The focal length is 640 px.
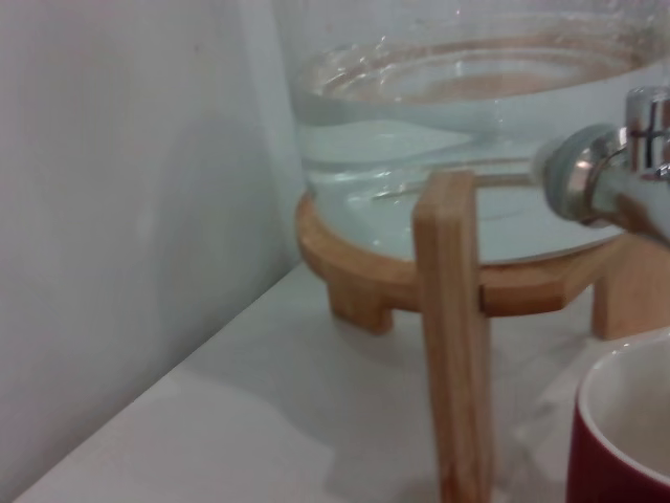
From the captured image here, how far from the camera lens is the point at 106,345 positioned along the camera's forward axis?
0.34 metres

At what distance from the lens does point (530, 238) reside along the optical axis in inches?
8.71

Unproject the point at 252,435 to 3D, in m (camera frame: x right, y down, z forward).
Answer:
(-0.036, 0.087, 0.309)

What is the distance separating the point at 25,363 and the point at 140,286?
71 millimetres

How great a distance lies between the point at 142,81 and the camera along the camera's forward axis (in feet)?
1.08

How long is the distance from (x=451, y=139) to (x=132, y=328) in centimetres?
21.5

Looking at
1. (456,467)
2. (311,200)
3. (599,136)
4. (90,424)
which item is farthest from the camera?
(90,424)

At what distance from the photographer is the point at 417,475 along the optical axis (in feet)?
0.90

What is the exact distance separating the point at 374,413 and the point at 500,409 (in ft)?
0.20

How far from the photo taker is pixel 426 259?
184mm

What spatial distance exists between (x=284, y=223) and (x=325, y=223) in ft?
0.60

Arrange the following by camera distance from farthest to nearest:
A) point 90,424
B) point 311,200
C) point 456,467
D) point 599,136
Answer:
point 90,424
point 311,200
point 456,467
point 599,136

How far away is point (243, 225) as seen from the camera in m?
0.41

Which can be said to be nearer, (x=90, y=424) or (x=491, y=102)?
(x=491, y=102)

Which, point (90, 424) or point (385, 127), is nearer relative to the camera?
point (385, 127)

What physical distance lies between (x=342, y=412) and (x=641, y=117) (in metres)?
0.20

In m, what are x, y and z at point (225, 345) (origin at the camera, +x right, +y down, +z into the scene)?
(-0.060, 0.054, 0.377)

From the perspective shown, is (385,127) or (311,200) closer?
(385,127)

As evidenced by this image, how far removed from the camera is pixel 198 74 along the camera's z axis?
0.36 meters

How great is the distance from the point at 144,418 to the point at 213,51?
205 mm

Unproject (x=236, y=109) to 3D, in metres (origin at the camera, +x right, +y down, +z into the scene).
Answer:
(-0.056, -0.088, 0.388)

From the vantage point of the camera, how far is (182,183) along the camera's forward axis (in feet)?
1.19

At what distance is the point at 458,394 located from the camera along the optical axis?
0.20 metres
